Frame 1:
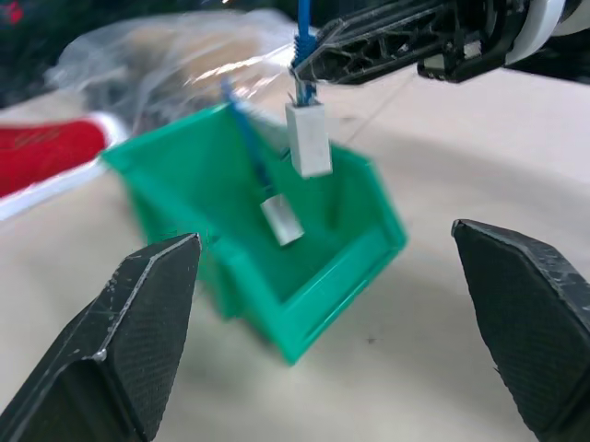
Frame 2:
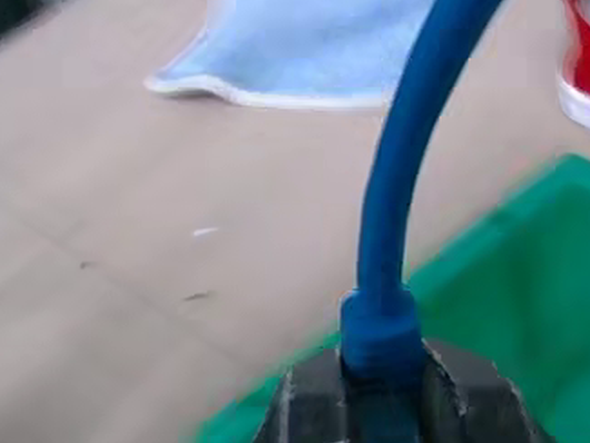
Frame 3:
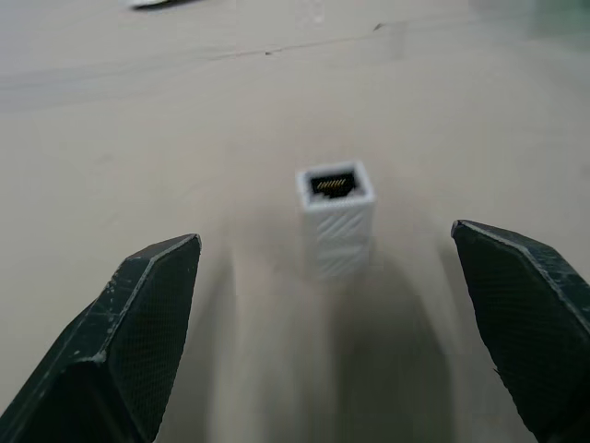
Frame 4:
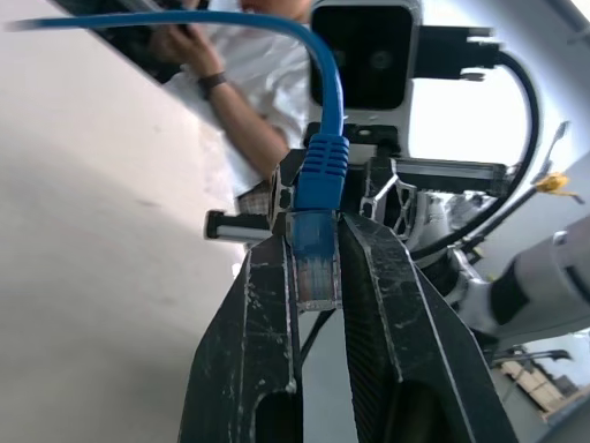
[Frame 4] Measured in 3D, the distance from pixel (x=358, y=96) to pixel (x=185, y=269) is seven inches.
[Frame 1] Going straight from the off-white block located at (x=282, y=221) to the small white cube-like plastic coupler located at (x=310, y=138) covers four inches.
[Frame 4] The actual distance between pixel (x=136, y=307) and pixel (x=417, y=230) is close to seven inches.
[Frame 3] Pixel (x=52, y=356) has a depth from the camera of two inches.
